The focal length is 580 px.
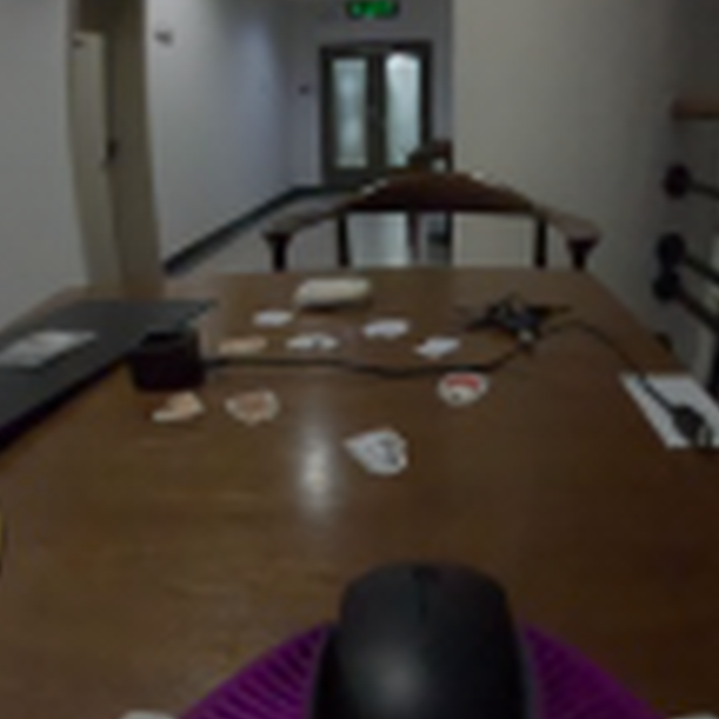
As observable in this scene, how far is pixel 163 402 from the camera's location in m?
0.401

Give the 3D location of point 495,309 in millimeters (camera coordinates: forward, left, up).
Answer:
(515, -122, 47)

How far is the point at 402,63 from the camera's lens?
6337mm

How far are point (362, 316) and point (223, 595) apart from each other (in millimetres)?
353

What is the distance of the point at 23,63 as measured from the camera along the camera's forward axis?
2043 mm

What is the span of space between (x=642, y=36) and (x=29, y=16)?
249.9 cm

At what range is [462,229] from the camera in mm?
1874

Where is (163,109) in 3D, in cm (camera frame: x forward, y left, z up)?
(360.5, 137.8, 174.7)

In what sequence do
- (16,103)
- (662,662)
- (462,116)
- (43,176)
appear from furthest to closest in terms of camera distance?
(43,176), (16,103), (462,116), (662,662)

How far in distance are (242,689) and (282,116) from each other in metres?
7.075

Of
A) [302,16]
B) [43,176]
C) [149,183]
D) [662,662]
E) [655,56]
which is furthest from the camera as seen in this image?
[302,16]

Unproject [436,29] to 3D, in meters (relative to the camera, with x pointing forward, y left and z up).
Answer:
(6.111, -0.792, 3.971)

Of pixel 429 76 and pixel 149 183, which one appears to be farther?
pixel 429 76

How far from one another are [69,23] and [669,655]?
10.761ft

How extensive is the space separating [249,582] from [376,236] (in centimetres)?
470.9

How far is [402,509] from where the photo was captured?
0.898 feet

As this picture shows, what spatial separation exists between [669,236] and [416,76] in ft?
19.212

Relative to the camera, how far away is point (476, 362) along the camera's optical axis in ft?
1.420

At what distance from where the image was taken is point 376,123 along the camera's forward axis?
666.8cm

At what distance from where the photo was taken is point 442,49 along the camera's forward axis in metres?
6.205

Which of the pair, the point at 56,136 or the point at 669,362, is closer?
the point at 669,362

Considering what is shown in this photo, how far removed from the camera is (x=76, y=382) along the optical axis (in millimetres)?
420

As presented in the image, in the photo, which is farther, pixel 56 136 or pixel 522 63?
pixel 56 136
